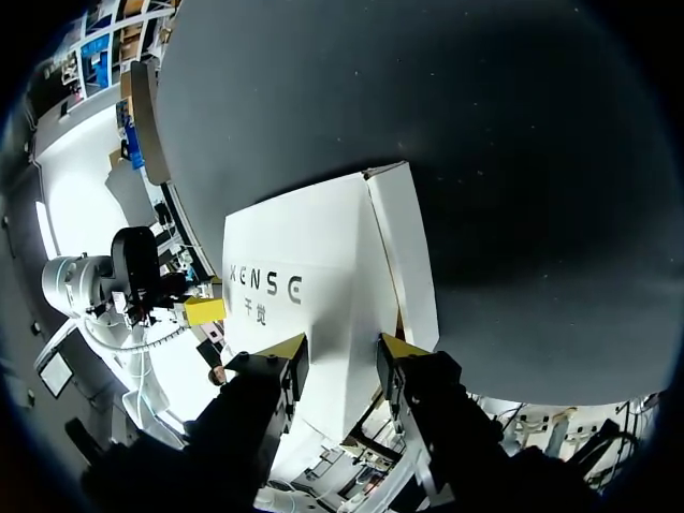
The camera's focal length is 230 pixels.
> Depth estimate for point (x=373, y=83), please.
9.9cm from the camera.
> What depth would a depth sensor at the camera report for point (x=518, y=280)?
10.2cm or so.
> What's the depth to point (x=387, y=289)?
Estimated at 11.4cm.
